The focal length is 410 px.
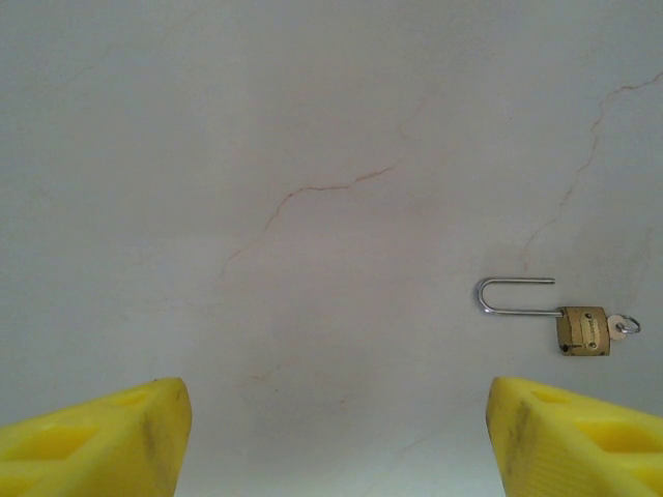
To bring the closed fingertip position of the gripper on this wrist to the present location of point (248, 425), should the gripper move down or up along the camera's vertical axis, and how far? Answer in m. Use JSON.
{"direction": "down", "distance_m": 0.066}

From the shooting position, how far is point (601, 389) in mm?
251

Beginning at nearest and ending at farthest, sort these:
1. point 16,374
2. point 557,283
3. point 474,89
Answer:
point 16,374, point 557,283, point 474,89

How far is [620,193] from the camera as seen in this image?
0.28 m

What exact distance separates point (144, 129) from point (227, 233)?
8.6 centimetres

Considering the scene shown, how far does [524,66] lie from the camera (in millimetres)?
288

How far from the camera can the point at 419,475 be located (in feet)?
0.77

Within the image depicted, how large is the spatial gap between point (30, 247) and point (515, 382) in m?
0.27

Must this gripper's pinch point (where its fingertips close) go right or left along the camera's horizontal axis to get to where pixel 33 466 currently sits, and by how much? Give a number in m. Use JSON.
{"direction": "left", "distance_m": 0.045}

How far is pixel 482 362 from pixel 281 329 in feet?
0.41

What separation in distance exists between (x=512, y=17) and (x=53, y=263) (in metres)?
0.35

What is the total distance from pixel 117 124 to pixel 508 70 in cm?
26.6

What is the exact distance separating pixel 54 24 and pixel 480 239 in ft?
1.02

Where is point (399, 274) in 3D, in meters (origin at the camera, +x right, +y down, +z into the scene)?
(0.042, 0.017, 0.253)

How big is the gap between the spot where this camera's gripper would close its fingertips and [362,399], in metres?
0.15

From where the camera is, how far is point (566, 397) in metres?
0.08

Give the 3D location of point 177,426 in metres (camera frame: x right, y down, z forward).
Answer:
(-0.034, 0.039, 0.088)

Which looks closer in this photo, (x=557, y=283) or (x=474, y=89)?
(x=557, y=283)

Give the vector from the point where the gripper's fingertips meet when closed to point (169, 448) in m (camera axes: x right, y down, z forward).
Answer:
(-0.035, 0.007, -0.009)

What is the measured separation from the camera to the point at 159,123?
0.26 m

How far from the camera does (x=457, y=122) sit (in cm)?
27.6

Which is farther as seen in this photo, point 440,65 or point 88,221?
point 440,65

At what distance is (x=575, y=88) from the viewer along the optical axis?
0.29m

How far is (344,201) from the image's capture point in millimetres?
259

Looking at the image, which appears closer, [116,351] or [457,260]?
[116,351]

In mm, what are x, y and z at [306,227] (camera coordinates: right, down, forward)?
(-16, -13, 254)

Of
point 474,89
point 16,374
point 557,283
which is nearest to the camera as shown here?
point 16,374
